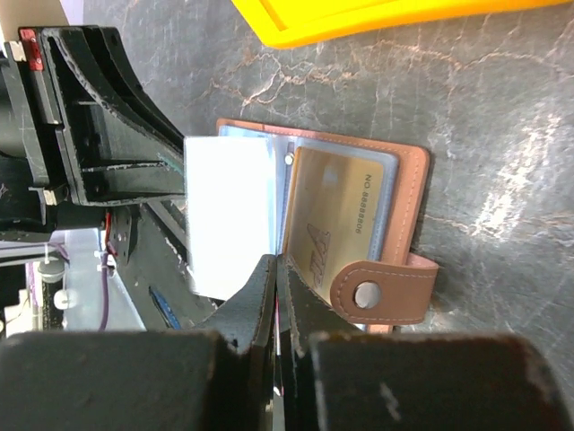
What is the distance that the fingertips are from the card holder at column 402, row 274?
4.6 cm

